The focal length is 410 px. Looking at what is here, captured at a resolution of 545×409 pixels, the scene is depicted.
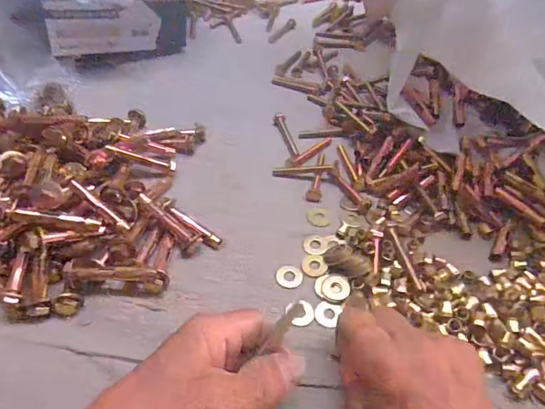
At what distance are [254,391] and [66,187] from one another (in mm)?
207

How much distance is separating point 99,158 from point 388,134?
26.5 centimetres

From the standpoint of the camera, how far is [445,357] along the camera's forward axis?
0.715 feet

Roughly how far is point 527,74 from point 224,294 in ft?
1.21

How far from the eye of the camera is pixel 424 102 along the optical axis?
0.42 metres

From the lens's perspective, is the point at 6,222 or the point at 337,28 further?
the point at 337,28

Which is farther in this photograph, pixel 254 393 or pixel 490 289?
pixel 490 289

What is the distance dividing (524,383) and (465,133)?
24.1 cm

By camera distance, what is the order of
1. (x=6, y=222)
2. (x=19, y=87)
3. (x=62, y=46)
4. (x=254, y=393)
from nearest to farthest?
(x=254, y=393) → (x=6, y=222) → (x=19, y=87) → (x=62, y=46)

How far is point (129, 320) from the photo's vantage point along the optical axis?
289 millimetres

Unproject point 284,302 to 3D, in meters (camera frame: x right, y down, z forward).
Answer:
(0.009, 0.073, 0.304)

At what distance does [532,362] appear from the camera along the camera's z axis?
0.26 metres

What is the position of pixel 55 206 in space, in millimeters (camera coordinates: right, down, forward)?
(-157, 2, 293)

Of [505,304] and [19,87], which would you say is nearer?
[505,304]

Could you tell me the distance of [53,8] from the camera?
0.43 meters

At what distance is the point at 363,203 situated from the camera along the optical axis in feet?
1.19

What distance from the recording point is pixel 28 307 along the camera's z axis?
27.3 cm

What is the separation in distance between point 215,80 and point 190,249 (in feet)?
0.89

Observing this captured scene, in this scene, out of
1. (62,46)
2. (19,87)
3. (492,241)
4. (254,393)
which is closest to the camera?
(254,393)

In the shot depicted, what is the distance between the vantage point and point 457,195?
36.2cm

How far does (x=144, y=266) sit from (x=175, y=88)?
268 mm

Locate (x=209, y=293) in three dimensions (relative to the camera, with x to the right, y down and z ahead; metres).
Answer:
(-0.048, 0.067, 0.305)

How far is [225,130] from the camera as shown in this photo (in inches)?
18.22
